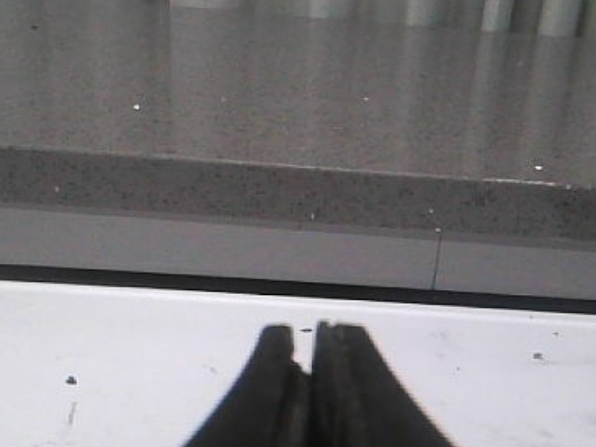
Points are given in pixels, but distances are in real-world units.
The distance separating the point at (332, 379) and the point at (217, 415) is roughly 0.017 metres.
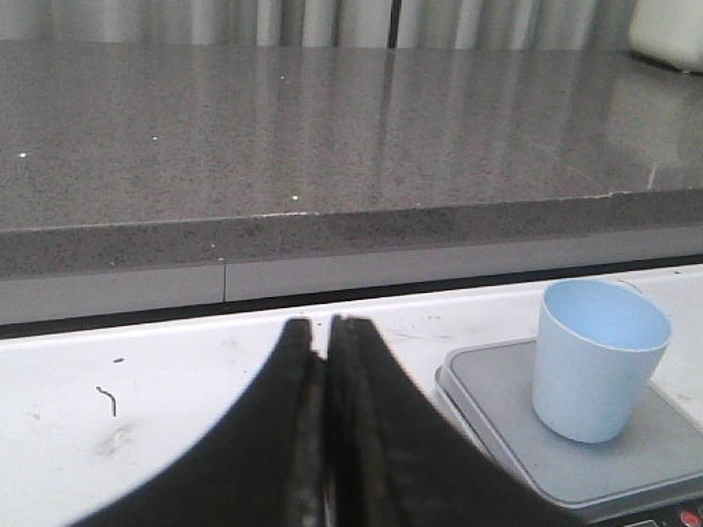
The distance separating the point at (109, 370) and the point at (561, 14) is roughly 1.137 metres.
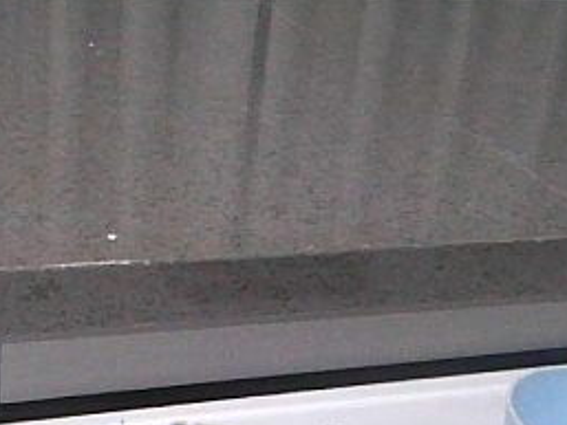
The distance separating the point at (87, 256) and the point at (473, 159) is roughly 0.324 metres.
